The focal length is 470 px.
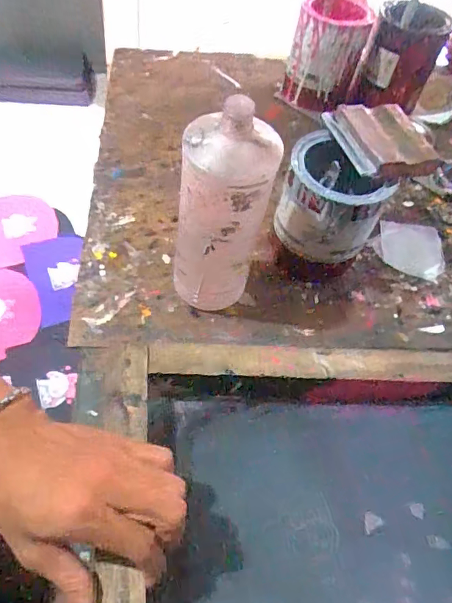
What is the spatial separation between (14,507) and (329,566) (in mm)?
234

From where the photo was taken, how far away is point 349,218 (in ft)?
1.565

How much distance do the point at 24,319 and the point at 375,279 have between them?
0.982 metres

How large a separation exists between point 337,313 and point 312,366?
15.8cm

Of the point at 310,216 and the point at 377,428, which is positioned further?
the point at 310,216

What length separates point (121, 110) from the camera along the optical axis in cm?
72.1

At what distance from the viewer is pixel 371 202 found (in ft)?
1.533

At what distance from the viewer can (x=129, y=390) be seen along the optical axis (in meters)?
0.352

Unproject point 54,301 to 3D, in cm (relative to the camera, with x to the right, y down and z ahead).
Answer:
(-47.9, 0.0, 127.5)

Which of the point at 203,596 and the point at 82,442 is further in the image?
the point at 203,596

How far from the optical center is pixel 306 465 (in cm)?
39.4

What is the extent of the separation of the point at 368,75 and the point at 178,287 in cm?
51.5

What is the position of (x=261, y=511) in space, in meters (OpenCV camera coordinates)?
(0.027, 0.161, 0.370)

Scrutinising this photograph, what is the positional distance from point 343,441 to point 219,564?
0.142m

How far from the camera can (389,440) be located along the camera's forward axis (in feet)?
1.412

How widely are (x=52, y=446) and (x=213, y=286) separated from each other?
23.9 centimetres

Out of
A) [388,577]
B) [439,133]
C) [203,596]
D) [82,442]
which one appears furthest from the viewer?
[439,133]

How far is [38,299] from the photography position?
49.71 inches

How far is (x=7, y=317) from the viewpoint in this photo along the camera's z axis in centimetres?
122.9

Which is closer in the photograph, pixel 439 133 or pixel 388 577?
pixel 388 577

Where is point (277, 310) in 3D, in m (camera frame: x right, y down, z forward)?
(0.059, 0.010, 0.542)

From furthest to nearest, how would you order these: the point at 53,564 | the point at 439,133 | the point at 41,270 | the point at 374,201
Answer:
the point at 41,270 > the point at 439,133 > the point at 374,201 > the point at 53,564

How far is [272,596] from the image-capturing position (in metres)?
0.344
